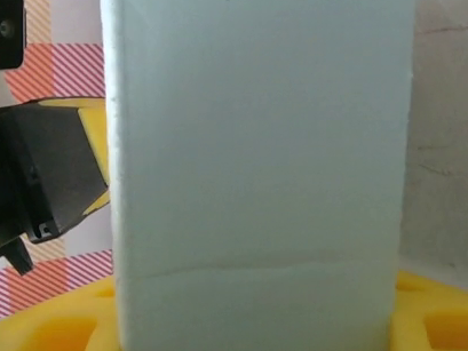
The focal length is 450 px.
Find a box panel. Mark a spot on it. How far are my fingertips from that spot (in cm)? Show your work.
Where the fingertips would meet: at (254, 291), depth ≈ 9.3 cm
Box panel: at (259, 133), depth ≈ 6.0 cm
Forward = object depth - fingertip depth = 6.0 - 9.3 = -3.3 cm
Right of the fingertips ≈ 0.0 cm
Down from the fingertips ≈ -3.4 cm
Straight-line distance = sqrt(forward^2 + right^2 + down^2) = sqrt((-3.3)^2 + 0.0^2 + (-3.4)^2) = 4.7 cm
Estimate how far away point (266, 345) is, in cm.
6.5
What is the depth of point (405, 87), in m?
0.062
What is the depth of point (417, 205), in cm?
12.5
